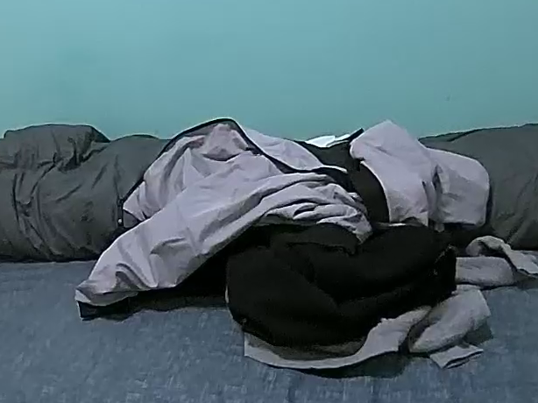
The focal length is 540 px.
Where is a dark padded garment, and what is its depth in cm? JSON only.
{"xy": [296, 285], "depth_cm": 73.7}
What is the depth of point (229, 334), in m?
0.85
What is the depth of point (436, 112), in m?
1.28
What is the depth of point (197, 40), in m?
1.27
